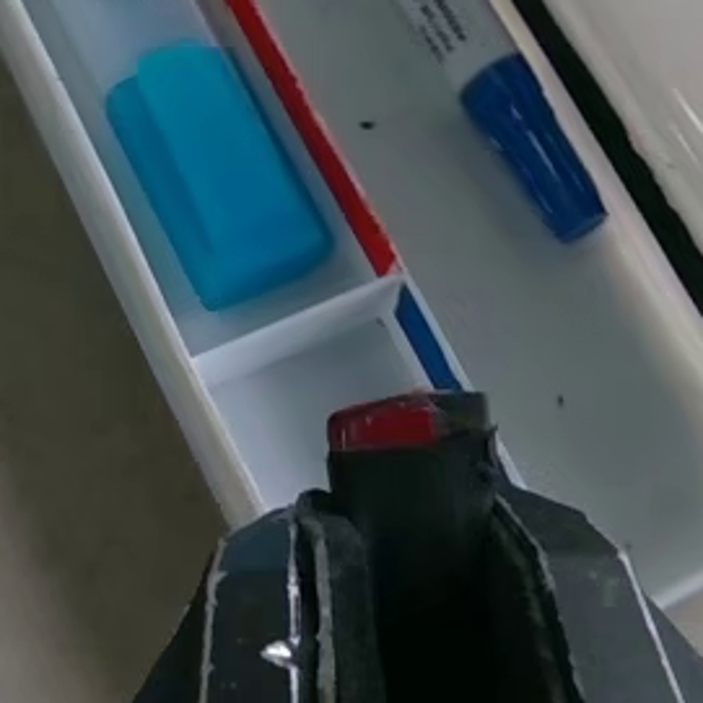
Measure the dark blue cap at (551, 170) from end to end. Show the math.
Physical size ≈ 3.1 cm
Opposite edges: (485, 71), (590, 228)
Size in pixels = √((590 - 485)² + (228 - 71)²) = 189 px
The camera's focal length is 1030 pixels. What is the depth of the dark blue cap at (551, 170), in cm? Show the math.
Distance = focal length × physical size / size in pixels = 1030 × 3.1 / 189 = 16.9 cm
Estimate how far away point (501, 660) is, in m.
0.078
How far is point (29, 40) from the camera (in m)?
0.162
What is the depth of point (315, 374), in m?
0.164
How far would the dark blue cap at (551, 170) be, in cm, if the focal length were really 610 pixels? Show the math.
Distance = focal length × physical size / size in pixels = 610 × 3.1 / 189 = 10.0 cm
